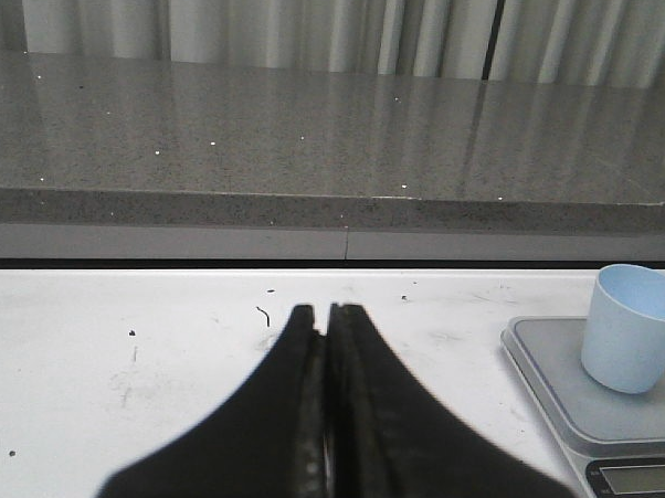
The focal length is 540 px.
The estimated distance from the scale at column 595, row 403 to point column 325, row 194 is 0.319 meters.
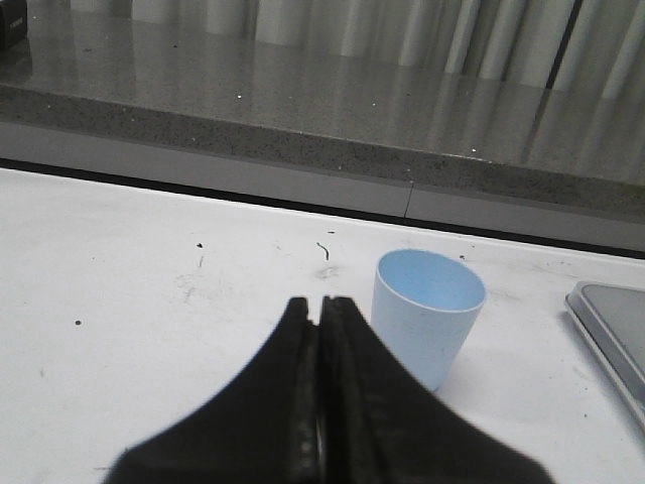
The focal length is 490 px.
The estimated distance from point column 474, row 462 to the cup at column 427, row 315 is 0.253 meters.
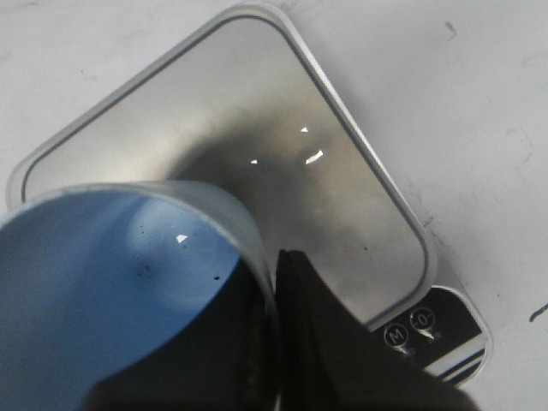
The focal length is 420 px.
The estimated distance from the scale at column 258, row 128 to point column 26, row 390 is 0.116 meters.
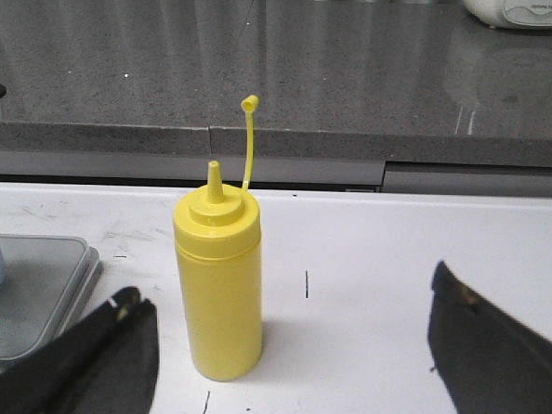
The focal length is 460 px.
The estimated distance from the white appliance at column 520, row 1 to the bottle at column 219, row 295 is 0.793 meters.
